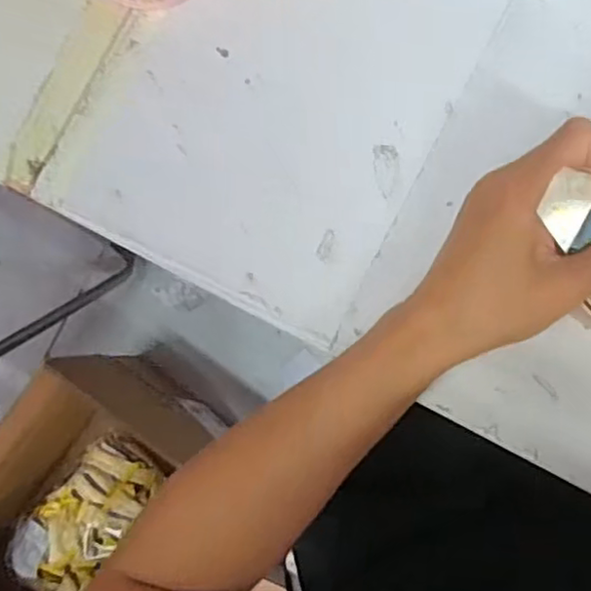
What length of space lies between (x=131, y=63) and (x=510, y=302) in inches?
10.22

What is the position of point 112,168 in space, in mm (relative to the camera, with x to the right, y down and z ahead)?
(-97, -71, 398)

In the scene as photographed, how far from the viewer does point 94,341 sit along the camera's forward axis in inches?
48.02

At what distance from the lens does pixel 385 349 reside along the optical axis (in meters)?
0.303

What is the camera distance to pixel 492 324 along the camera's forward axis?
0.928 feet

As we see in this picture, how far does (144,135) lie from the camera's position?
39.5 cm

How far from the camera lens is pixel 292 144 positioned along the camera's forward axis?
1.240 ft

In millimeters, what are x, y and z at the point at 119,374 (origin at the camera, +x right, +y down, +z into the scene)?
(-252, 120, 1075)

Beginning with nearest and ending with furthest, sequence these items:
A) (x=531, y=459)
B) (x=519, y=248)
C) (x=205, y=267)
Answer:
(x=519, y=248)
(x=531, y=459)
(x=205, y=267)

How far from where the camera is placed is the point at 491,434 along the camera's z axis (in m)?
0.340

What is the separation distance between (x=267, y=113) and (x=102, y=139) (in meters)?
0.094

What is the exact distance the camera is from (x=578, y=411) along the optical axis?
331 mm

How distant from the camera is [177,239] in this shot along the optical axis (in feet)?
1.275

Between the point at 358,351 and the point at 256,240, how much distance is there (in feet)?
0.323

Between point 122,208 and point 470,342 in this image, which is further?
point 122,208

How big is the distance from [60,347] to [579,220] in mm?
1150

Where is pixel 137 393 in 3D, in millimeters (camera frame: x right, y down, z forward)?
(-228, 150, 1077)

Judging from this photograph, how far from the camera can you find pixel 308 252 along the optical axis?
371 mm

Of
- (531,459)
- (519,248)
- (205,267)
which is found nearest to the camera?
(519,248)

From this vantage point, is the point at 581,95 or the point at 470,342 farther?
the point at 581,95

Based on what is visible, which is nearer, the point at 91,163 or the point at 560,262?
the point at 560,262

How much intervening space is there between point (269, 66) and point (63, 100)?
118mm

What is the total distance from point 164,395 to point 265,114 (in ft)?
2.493
